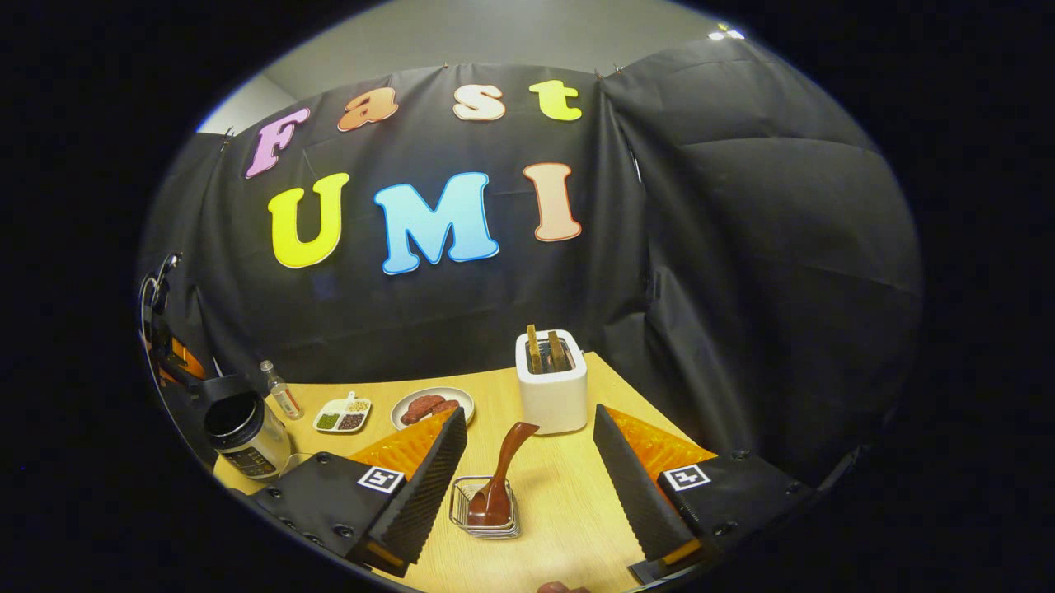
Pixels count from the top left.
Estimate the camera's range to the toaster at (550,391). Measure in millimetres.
About 417 millimetres.
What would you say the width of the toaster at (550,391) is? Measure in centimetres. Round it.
Probably around 12 centimetres.
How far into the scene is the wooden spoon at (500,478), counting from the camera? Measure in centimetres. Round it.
24 centimetres, roughly.
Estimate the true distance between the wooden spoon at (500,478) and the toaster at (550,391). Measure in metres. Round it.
Looks like 0.20 metres.
